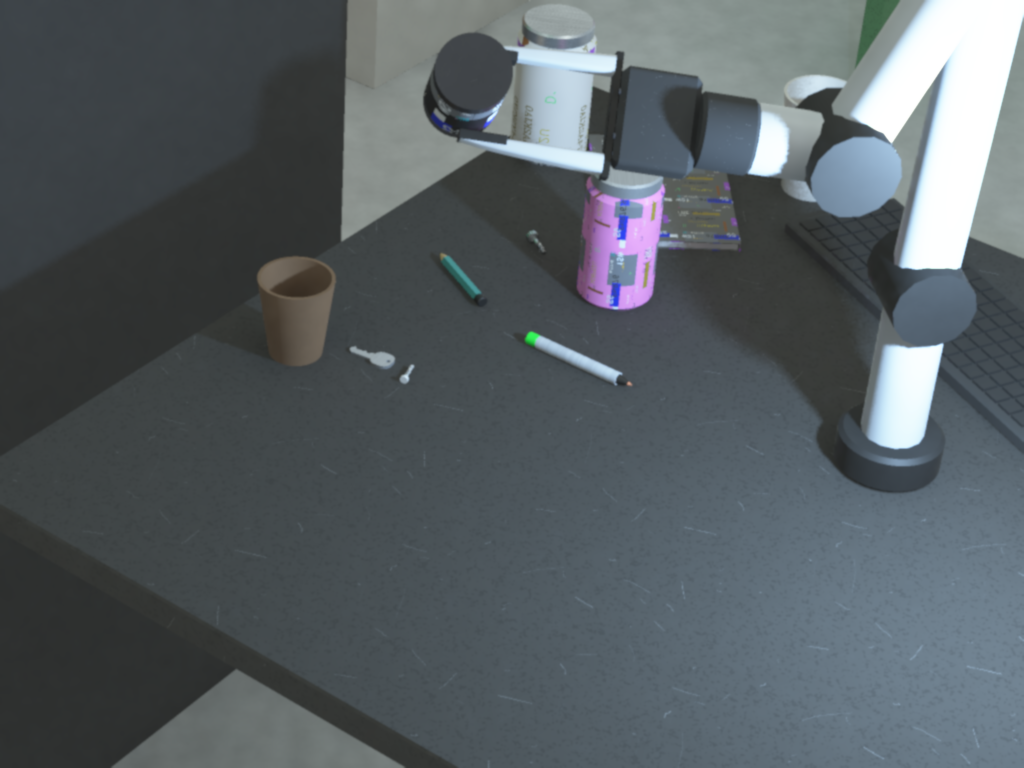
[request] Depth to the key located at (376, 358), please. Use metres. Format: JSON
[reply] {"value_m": 2.10}
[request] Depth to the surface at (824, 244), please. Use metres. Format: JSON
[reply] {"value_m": 2.28}
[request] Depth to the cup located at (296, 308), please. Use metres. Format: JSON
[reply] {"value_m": 2.04}
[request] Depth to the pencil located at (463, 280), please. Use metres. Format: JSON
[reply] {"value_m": 2.20}
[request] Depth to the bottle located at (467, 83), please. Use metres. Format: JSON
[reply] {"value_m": 1.68}
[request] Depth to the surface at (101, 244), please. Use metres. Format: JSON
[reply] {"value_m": 2.52}
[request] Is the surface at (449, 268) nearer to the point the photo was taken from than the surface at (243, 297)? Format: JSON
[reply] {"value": true}
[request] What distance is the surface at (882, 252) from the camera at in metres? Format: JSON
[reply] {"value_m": 1.92}
